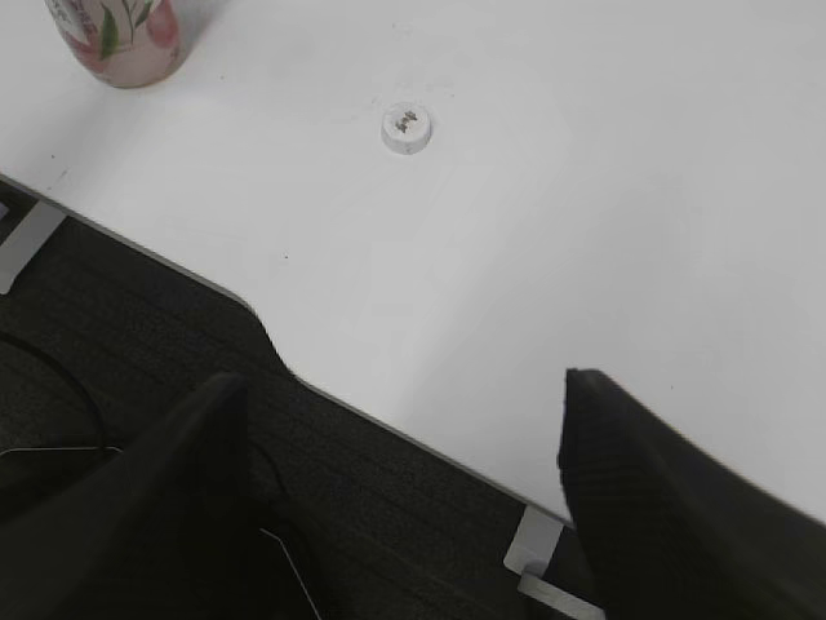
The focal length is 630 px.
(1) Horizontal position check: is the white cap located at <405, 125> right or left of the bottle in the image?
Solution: Right
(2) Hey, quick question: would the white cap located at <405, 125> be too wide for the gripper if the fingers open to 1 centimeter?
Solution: Yep
